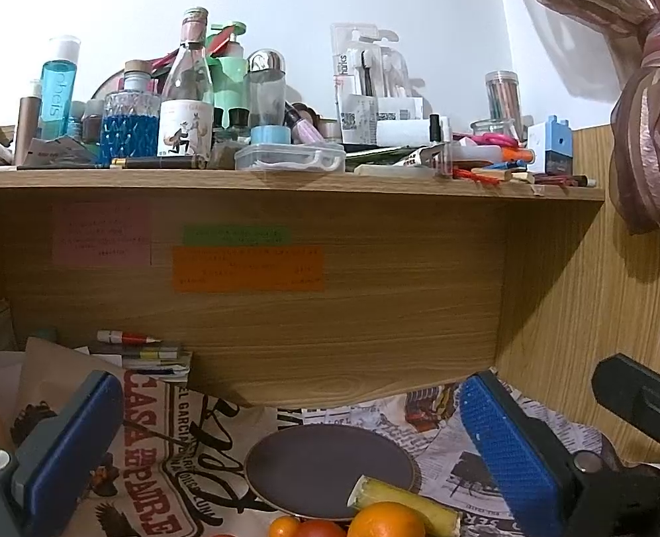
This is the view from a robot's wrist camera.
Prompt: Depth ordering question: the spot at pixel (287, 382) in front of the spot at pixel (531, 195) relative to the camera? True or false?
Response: False

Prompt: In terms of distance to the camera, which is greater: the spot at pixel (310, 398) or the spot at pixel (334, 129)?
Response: That would be the spot at pixel (310, 398).

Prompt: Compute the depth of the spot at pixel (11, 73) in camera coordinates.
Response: About 16.3 in from the camera.

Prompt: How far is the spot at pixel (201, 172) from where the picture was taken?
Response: 12.0 in, roughly.

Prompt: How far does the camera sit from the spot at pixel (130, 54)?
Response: Around 18.5 in.

